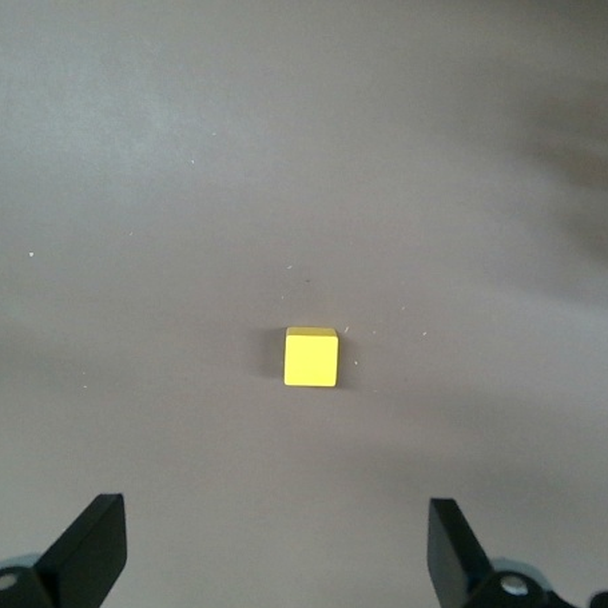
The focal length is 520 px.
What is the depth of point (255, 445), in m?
0.562
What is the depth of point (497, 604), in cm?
9.9
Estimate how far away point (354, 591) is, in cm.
59.0
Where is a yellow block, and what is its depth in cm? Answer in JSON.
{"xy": [313, 356], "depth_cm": 49.3}
